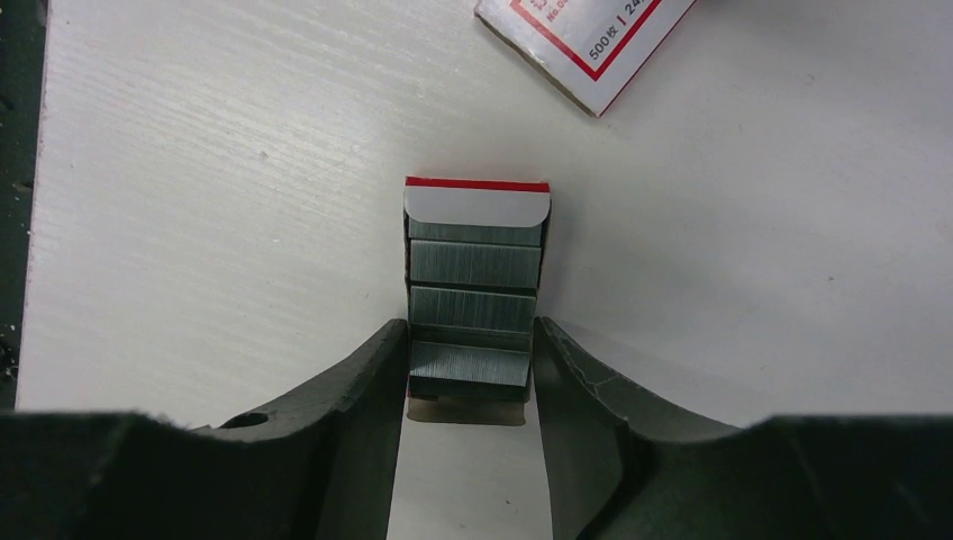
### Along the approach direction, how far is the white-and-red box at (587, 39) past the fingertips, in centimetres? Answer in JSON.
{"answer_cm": 3.5}

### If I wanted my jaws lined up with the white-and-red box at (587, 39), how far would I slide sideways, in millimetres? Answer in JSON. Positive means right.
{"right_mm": 29}

